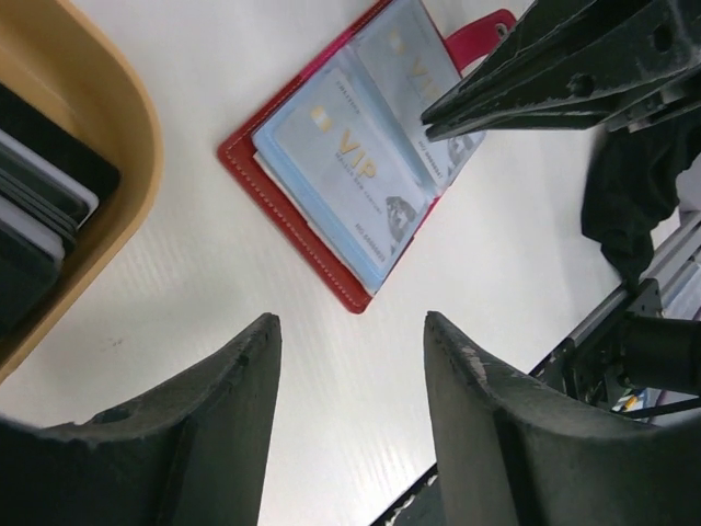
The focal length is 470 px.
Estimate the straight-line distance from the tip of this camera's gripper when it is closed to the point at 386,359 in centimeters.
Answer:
11.0

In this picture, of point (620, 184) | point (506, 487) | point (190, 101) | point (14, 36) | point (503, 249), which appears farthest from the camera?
point (620, 184)

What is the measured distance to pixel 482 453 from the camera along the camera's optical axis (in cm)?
7.7

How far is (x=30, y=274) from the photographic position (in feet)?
0.396

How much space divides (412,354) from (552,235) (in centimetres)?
17.4

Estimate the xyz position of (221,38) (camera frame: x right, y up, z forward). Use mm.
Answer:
(-53, 92, 195)

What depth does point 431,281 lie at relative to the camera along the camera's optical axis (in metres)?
0.275

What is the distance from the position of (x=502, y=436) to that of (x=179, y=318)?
146 millimetres

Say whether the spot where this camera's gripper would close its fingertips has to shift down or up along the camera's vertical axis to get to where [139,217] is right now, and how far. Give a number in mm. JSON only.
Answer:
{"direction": "up", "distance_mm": 32}

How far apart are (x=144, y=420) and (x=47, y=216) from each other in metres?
0.089

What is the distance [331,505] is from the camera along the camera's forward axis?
8.99 inches

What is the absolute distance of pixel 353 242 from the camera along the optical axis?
22.7 centimetres

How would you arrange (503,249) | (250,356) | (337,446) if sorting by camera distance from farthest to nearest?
(503,249) > (337,446) > (250,356)

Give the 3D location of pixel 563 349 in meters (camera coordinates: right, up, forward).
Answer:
(0.170, -0.069, 0.373)

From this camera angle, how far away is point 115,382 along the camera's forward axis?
0.555ft

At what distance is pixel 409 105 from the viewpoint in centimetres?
24.7

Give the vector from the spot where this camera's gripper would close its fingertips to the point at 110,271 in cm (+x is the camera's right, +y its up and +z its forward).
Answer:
(-8.5, 1.6, 1.9)

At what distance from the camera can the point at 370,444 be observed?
245 millimetres

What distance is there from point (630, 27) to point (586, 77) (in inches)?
0.87

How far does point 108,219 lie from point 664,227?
0.564 metres

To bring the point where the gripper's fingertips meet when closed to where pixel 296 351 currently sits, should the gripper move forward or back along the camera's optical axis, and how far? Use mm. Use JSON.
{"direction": "forward", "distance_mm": 68}

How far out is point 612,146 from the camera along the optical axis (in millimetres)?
405

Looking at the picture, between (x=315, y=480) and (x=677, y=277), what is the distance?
52.4 cm

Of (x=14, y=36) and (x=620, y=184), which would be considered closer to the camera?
(x=14, y=36)

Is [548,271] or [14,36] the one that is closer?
[14,36]

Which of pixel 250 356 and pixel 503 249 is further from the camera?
pixel 503 249

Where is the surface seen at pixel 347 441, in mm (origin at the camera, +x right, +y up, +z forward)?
(-1, -89, 235)
